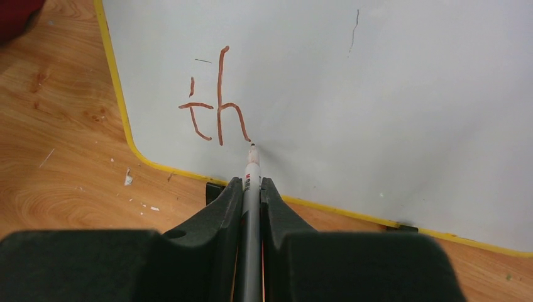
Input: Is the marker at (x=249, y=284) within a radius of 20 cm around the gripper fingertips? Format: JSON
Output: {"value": true}
